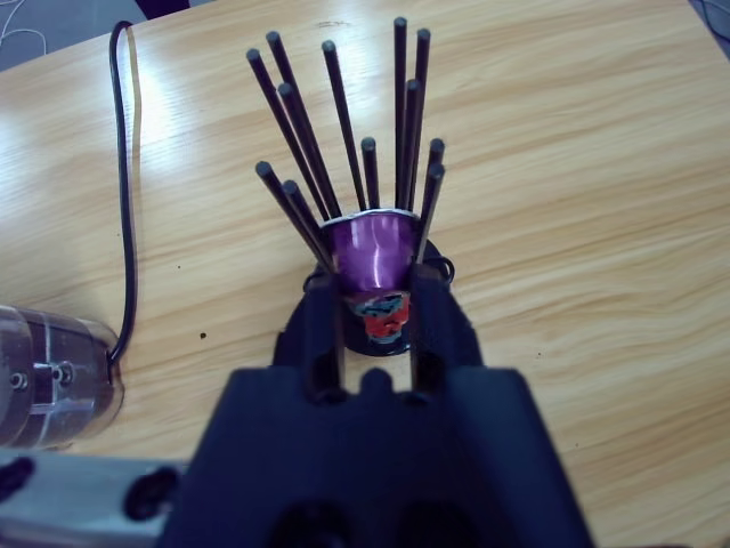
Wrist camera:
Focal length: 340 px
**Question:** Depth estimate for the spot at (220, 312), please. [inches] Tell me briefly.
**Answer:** 10.9 in, roughly.

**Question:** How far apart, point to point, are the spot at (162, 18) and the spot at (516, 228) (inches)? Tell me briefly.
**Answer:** About 16.8 in, straight-line.

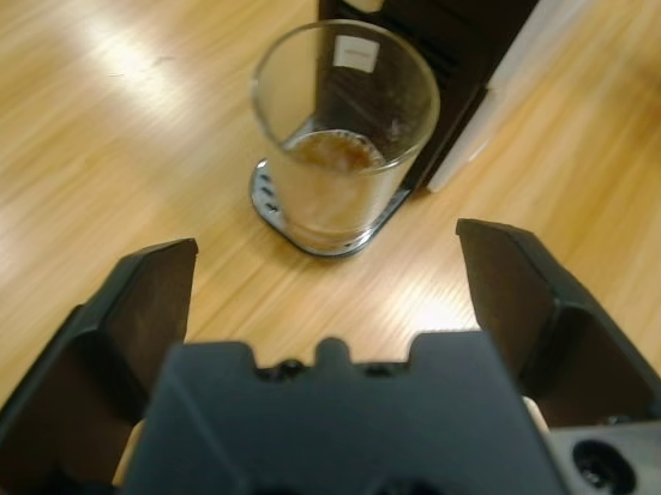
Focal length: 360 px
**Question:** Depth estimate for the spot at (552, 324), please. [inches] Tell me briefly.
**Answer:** 3.0 in, roughly.

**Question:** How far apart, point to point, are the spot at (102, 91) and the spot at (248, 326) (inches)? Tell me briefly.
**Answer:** About 8.1 in, straight-line.

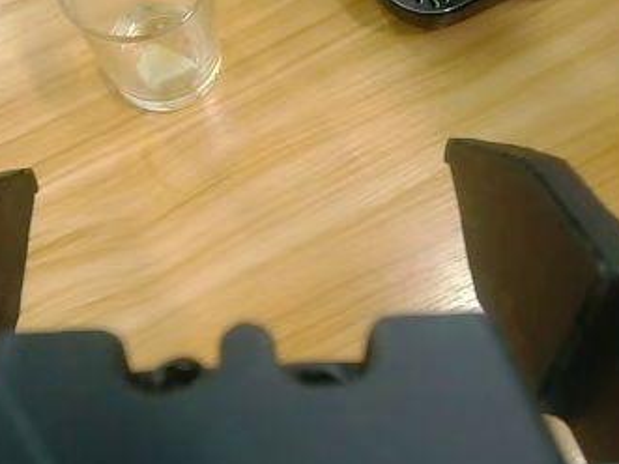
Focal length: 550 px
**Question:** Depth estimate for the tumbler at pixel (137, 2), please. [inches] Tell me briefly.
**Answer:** 12.5 in, roughly.

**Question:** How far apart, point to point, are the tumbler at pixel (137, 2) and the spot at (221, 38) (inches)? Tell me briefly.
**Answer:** About 2.2 in, straight-line.

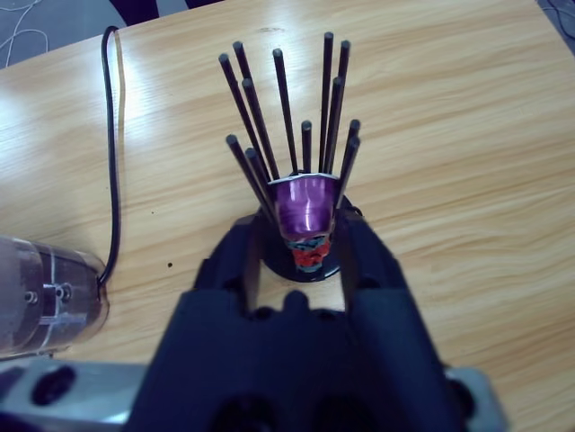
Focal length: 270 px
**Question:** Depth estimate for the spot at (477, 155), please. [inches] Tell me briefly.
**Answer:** 11.8 in, roughly.

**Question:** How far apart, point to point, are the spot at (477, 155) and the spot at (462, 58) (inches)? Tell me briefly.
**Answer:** About 5.4 in, straight-line.

